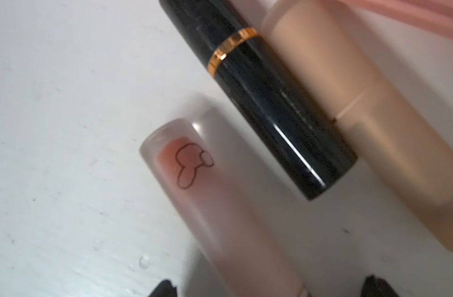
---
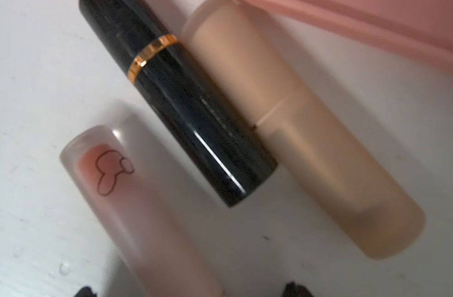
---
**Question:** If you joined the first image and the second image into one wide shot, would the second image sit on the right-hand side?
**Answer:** Yes

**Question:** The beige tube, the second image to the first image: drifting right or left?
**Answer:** Right

